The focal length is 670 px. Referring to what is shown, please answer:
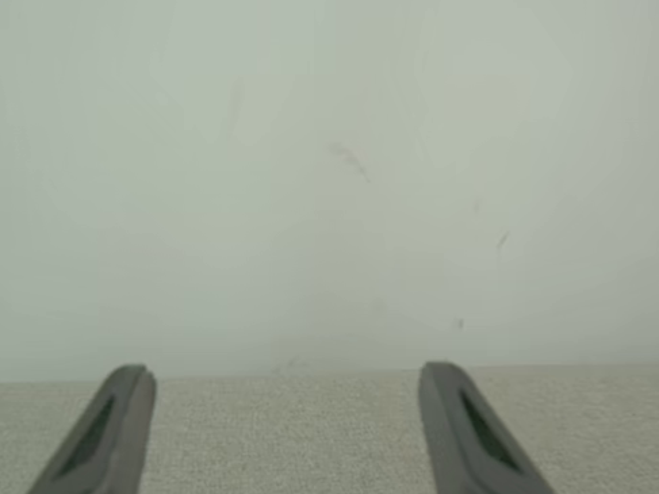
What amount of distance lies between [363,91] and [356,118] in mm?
24

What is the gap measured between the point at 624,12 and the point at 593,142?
114mm

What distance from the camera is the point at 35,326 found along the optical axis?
0.61m

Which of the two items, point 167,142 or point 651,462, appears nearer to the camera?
point 651,462

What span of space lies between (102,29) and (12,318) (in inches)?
11.07

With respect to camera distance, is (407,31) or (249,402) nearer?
(249,402)

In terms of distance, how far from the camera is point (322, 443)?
33.6 centimetres

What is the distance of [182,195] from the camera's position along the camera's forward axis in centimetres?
59.6

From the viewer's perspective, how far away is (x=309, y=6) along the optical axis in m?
0.56

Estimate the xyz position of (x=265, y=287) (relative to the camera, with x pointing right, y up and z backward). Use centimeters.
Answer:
(-6.3, -4.1, -64.3)

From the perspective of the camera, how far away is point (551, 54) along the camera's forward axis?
61.2 centimetres

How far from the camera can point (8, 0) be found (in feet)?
1.69

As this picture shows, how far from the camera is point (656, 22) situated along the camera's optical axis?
2.032ft

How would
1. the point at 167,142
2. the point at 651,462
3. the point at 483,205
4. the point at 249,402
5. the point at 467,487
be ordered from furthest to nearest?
the point at 483,205
the point at 167,142
the point at 249,402
the point at 651,462
the point at 467,487

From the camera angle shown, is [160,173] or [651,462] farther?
[160,173]

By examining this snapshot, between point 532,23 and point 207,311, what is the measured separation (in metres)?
0.39

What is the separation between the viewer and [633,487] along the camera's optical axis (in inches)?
12.33

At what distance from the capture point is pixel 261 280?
0.64m

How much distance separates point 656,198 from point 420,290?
0.811 feet

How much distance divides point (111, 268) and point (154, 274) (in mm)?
40

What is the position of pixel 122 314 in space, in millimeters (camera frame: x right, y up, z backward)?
(-200, -67, -626)

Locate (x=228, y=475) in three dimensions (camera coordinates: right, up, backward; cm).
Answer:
(-4.8, -10.8, -30.5)

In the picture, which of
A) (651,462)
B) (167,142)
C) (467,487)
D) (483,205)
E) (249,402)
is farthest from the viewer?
(483,205)
